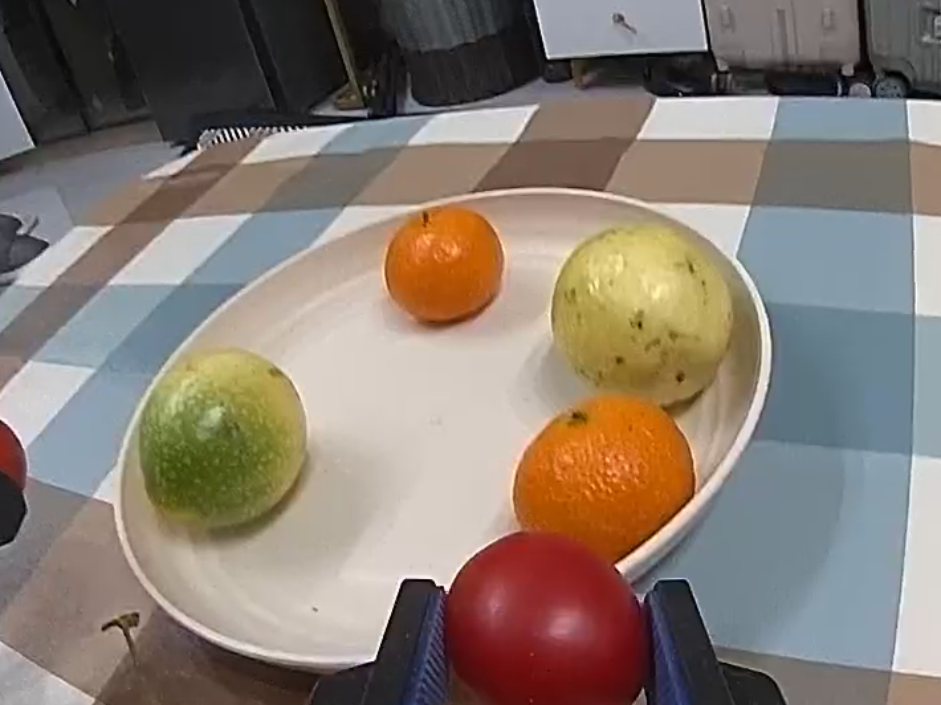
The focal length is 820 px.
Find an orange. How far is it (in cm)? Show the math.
Position in the image: (603, 476)
Edges: (530, 445), (688, 502)
Apparent size = sqrt((688 - 530)^2 + (502 - 445)^2) = 168 px
Real size ≈ 4.0 cm
Distance from the camera = focal length * real size / apparent size = 820 * 4.0 / 168 = 19.5 cm
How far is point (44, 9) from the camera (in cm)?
232.2
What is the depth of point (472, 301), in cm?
29.4
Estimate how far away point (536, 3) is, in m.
1.730
